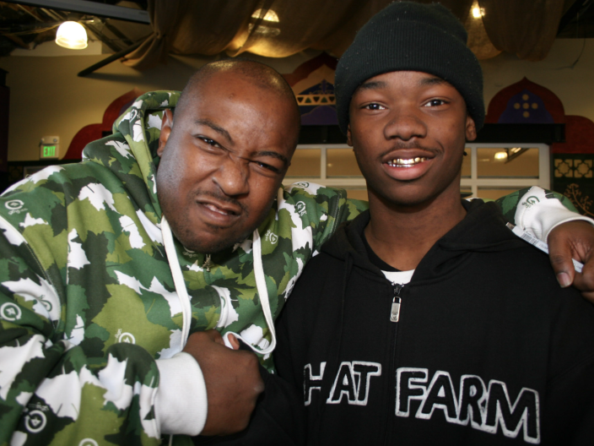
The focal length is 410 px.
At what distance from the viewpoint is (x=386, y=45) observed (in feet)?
3.98

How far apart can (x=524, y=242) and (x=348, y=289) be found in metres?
0.51

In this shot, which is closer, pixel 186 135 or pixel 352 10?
pixel 186 135

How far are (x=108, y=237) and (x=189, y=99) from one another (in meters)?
0.47

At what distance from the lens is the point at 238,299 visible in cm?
116

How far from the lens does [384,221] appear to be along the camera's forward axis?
1.32 m

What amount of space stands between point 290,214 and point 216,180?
1.32 feet

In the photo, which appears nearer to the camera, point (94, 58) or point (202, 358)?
point (202, 358)

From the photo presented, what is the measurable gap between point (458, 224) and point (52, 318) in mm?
1066

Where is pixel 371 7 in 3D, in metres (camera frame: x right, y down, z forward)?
(0.67, -1.92, 3.66)

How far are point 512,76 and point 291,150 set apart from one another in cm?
521

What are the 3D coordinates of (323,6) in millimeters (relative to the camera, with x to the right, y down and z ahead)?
(241, -1963, 3715)

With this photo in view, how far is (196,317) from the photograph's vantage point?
3.49ft

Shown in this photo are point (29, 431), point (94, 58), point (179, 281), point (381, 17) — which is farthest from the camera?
point (94, 58)

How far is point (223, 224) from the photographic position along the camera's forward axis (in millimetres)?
1105

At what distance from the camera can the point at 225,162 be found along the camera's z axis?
1.12m

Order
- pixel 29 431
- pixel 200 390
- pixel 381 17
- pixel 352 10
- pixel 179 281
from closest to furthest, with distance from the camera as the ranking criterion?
pixel 29 431
pixel 200 390
pixel 179 281
pixel 381 17
pixel 352 10

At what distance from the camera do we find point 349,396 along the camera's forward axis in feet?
3.60

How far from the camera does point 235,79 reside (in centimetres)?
118

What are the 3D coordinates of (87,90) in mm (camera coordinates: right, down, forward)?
(-3018, -1900, 5866)

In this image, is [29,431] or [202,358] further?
[202,358]

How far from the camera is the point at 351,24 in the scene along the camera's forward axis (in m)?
4.02

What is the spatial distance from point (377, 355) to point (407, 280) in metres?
0.24
